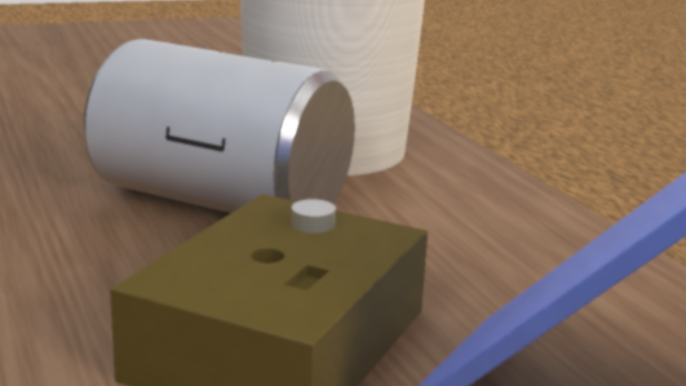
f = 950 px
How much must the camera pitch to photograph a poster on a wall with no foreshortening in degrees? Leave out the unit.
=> 22
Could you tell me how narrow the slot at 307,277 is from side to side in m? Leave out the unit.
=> 0.009
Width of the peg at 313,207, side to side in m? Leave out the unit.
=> 0.017
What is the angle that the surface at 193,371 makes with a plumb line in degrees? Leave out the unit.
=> 0
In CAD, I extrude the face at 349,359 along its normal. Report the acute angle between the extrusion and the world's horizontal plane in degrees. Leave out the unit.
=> 0
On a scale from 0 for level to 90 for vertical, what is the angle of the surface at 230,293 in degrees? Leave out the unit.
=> 0
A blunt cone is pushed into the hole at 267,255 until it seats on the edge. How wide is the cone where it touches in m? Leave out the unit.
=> 0.012
